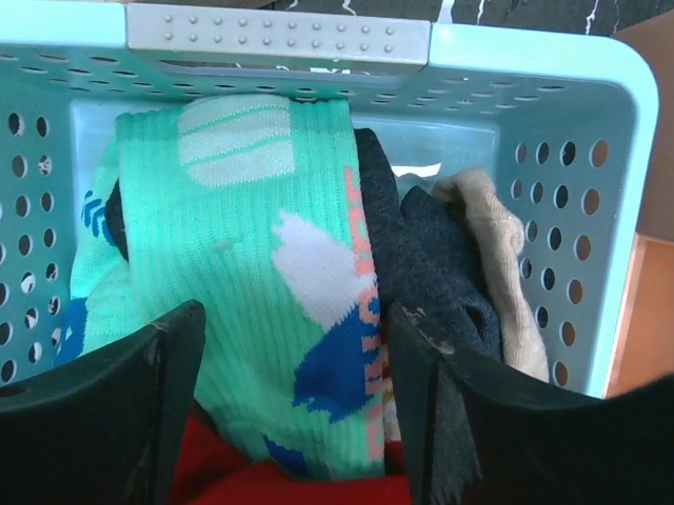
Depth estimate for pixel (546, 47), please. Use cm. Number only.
12.3
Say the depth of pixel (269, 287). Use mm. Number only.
145
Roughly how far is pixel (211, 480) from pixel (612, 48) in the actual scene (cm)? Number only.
19.2
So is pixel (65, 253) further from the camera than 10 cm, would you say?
Yes
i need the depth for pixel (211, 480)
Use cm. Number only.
17.0
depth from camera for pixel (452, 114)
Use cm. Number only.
19.1
